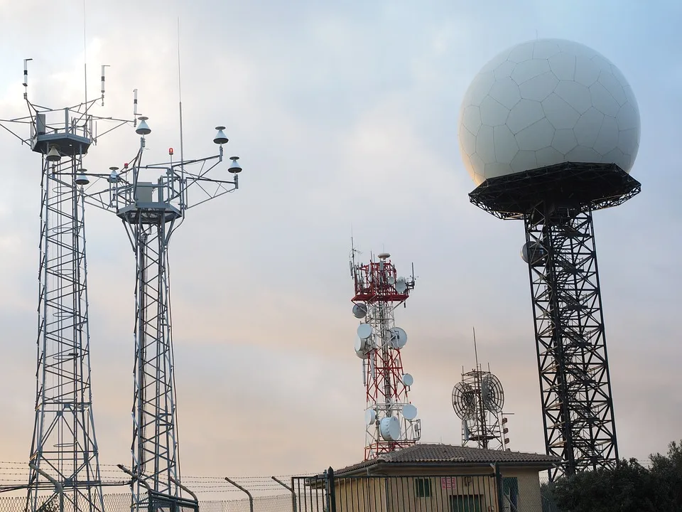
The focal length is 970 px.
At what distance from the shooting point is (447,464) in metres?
25.5

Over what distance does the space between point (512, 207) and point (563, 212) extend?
2256mm

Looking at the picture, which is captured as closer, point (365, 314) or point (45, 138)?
point (45, 138)

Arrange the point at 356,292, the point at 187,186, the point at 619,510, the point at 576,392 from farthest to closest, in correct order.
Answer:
the point at 356,292
the point at 576,392
the point at 187,186
the point at 619,510

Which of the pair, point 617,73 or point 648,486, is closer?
point 648,486

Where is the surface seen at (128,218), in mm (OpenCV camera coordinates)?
(-6548, -1152, 29906)

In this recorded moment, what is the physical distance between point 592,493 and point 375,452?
19.1m

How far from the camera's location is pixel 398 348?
1874 inches

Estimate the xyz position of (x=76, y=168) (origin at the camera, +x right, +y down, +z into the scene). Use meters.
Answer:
(-8.56, -2.81, 31.31)

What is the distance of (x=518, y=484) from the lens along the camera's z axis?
2967 centimetres

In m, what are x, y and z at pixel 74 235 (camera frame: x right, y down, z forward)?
(-8.45, -0.64, 30.67)

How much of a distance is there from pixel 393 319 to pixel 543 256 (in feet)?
37.4

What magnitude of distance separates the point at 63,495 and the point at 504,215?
27.7 m

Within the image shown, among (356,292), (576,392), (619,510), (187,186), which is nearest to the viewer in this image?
(619,510)

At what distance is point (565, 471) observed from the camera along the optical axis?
122 feet

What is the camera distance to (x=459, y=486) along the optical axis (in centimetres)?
2919

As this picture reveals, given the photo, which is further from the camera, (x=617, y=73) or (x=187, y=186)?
(x=617, y=73)

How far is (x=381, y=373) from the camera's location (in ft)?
156

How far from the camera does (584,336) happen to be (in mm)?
38719

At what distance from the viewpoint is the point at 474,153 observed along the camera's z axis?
131ft

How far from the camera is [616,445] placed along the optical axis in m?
37.7

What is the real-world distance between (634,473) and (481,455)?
524 centimetres

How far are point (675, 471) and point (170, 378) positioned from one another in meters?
14.5
